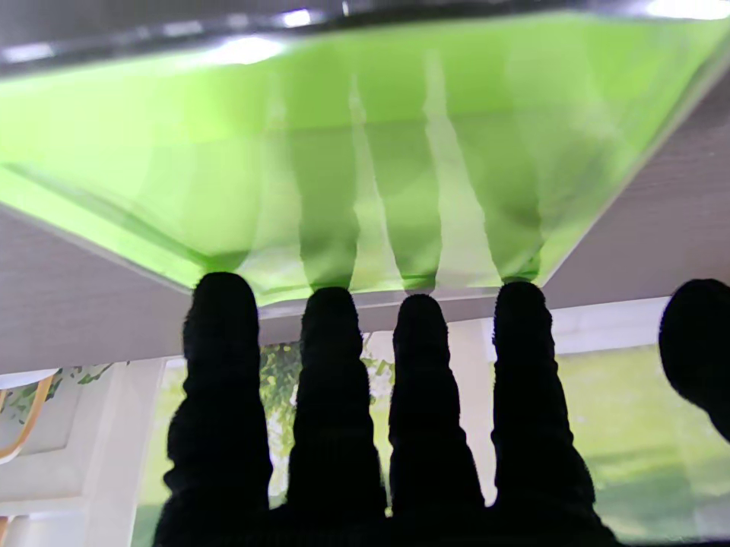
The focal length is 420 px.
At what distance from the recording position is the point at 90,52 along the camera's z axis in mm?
76

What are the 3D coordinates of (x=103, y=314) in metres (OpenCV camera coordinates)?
(-0.137, 0.021, 0.231)

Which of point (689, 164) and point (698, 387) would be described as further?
point (689, 164)

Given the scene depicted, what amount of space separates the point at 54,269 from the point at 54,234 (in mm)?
35

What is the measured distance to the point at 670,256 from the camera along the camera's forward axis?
0.201 meters

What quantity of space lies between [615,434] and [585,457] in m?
0.027

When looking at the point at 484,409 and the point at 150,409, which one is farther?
the point at 150,409

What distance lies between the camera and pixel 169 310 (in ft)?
0.758

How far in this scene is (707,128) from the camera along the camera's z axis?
0.102m

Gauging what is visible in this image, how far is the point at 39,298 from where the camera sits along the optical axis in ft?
0.659

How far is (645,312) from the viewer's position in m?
0.308

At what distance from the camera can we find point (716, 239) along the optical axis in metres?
0.185

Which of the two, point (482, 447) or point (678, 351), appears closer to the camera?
point (678, 351)

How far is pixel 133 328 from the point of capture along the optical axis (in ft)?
0.859

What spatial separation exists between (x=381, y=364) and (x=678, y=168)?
26.9cm

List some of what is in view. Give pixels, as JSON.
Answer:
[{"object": "green container", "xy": [299, 151]}]

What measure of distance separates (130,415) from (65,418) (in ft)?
0.278

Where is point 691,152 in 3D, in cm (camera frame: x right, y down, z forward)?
(9.6, -3.6, 11.3)
